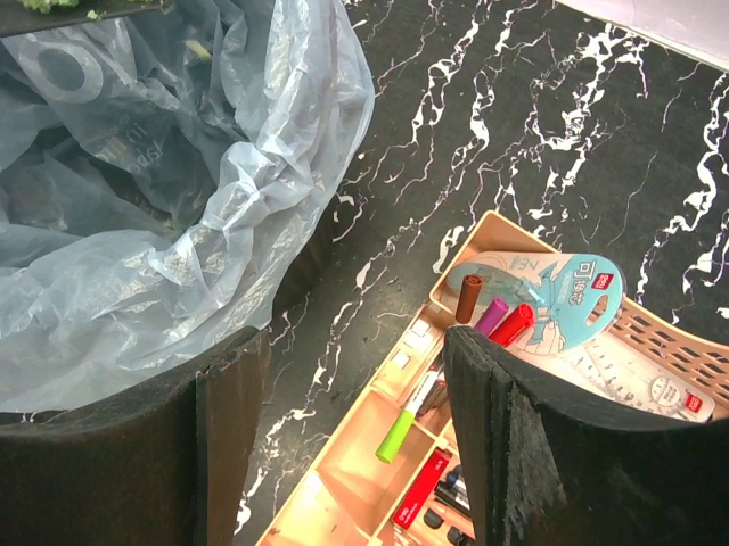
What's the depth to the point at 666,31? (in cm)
Somewhere near 46.0 centimeters.
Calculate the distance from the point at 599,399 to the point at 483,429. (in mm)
They're about 32 millimeters apart.
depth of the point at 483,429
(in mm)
Looks like 109 millimeters.
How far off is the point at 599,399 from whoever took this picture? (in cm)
Maybe 8.5 centimeters.
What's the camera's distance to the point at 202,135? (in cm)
34.0 centimeters or so.
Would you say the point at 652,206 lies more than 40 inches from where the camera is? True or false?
False.
